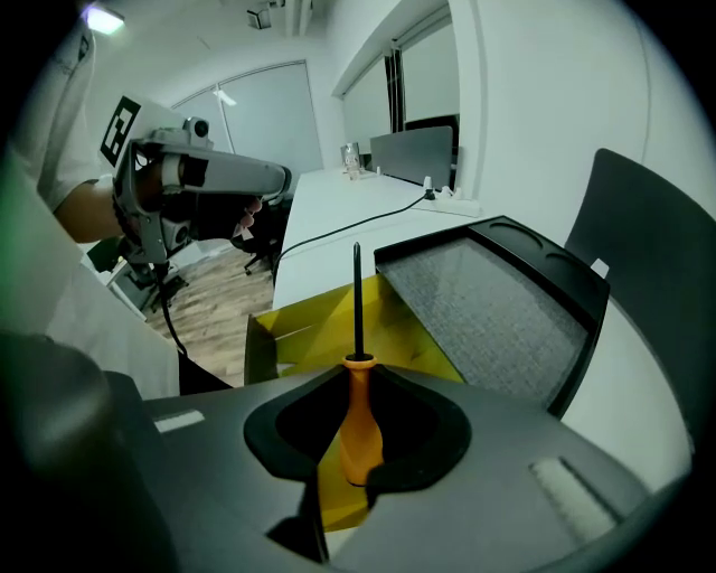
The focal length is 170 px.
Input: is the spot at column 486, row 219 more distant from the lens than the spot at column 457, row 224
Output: nope
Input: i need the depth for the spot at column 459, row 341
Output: 110 millimeters
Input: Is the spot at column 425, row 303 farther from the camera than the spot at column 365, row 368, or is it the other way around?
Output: the spot at column 425, row 303
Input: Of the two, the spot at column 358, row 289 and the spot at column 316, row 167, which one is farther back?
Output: the spot at column 316, row 167
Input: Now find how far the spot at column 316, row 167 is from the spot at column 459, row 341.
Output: 2714 millimeters
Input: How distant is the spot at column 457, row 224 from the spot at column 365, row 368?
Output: 424 millimeters
